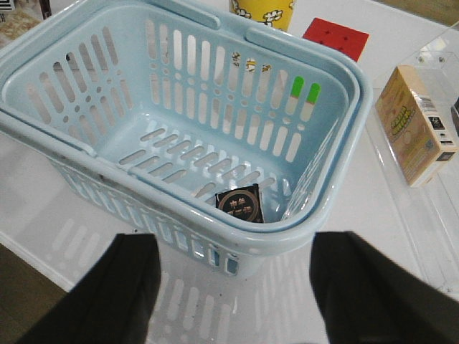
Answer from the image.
Would the small carton at [423, 143] get closer to the centre if the camera's view shifted right?
Yes.
Tapping the small carton at [423, 143] on its left edge sends it which way, away from the centre or toward the centre of the image?
Away from the centre.
